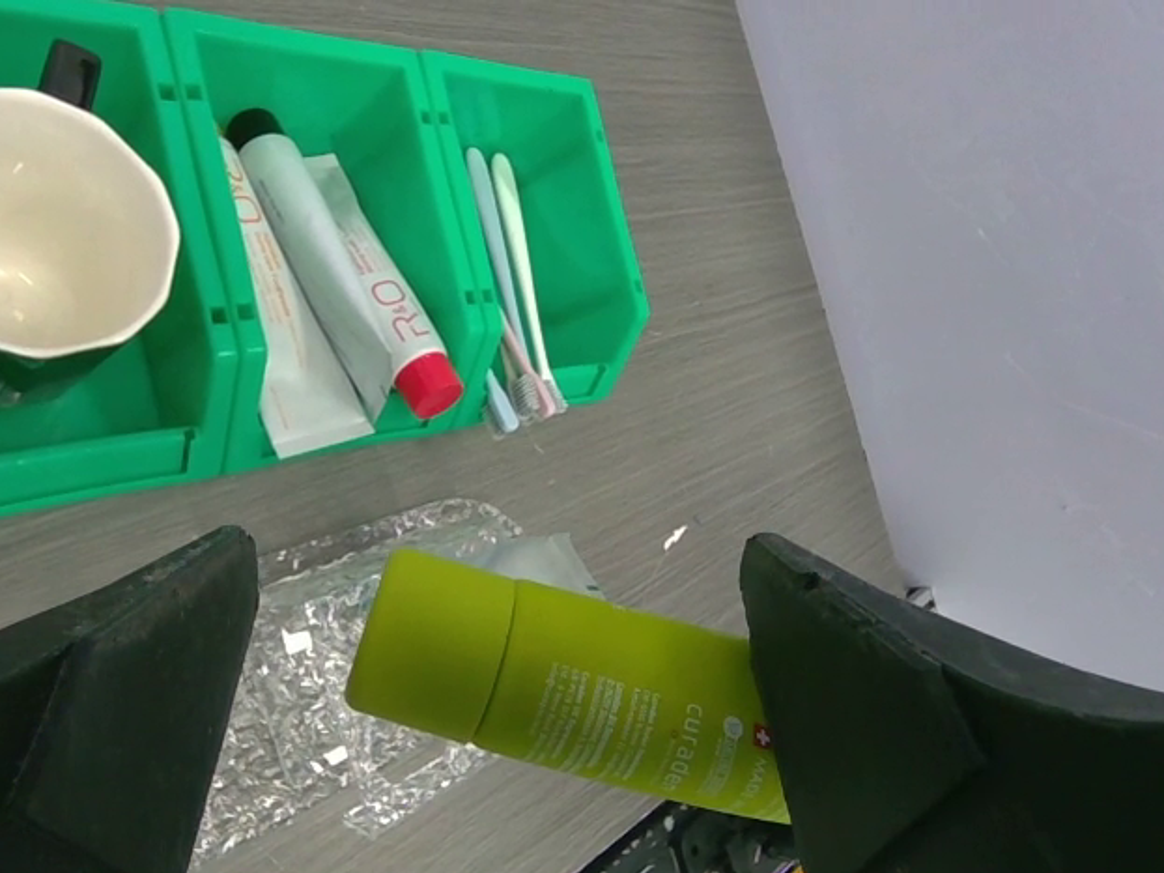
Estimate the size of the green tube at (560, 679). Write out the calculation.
Actual size ~ 6.5 cm
Edges: (367, 627), (769, 736)
Size in the image = sqrt((769 - 367)**2 + (736 - 627)**2) = 417 px
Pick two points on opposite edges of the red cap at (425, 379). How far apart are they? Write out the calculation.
Actual size ~ 2.9 cm
Edges: (414, 359), (443, 411)
Size in the image = sqrt((443 - 414)**2 + (411 - 359)**2) = 60 px
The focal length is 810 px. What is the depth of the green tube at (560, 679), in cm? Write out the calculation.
Distance from the camera = focal length * actual size / size in the image = 810 * 6.5 / 417 = 12.6 cm
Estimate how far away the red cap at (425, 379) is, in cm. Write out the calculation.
Distance from the camera = focal length * actual size / size in the image = 810 * 2.9 / 60 = 39.1 cm
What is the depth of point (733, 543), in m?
0.60
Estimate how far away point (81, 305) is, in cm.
28.5
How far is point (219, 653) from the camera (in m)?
0.13
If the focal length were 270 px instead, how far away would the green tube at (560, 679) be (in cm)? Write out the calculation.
Distance from the camera = focal length * actual size / size in the image = 270 * 6.5 / 417 = 4.2 cm
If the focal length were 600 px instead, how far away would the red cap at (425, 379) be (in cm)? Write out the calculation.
Distance from the camera = focal length * actual size / size in the image = 600 * 2.9 / 60 = 29.0 cm
